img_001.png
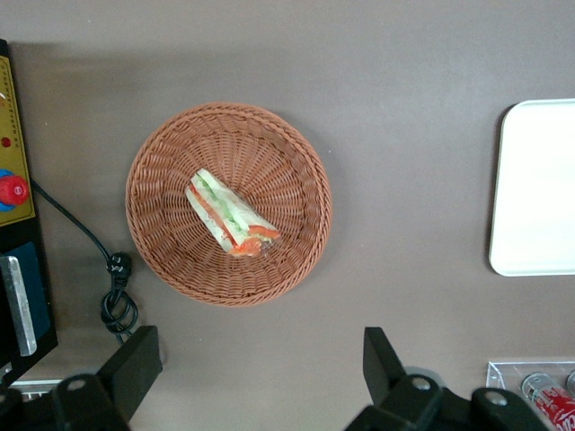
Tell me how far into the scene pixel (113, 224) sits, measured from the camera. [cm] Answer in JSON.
{"estimate_cm": 55.7}
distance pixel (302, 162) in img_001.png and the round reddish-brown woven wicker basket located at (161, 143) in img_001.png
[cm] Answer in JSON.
{"estimate_cm": 19.8}
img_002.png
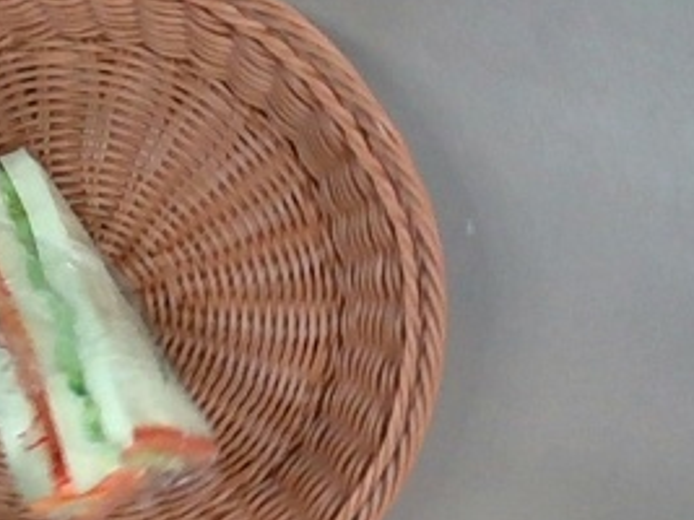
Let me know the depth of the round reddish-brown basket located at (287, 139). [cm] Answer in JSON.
{"estimate_cm": 41.5}
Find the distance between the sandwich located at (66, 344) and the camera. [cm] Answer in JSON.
{"estimate_cm": 34.2}
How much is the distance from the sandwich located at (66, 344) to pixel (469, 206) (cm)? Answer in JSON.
{"estimate_cm": 18.3}
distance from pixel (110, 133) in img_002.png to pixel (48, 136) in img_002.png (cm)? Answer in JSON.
{"estimate_cm": 2.6}
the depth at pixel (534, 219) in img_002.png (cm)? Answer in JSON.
{"estimate_cm": 44.0}
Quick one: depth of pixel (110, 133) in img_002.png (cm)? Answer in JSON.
{"estimate_cm": 40.7}
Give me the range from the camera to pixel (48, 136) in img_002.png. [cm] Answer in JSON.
{"estimate_cm": 40.6}
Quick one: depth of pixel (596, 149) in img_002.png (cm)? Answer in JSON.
{"estimate_cm": 43.5}
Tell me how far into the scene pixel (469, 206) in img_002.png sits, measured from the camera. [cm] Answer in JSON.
{"estimate_cm": 43.7}
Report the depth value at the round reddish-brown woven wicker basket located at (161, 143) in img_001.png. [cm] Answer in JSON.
{"estimate_cm": 48.2}
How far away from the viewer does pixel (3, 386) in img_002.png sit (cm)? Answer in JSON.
{"estimate_cm": 33.7}
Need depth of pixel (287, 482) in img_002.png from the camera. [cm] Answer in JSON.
{"estimate_cm": 43.4}
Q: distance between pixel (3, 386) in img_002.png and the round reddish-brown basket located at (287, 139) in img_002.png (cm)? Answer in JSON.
{"estimate_cm": 15.2}
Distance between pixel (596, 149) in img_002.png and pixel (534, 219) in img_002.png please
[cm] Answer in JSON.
{"estimate_cm": 3.8}
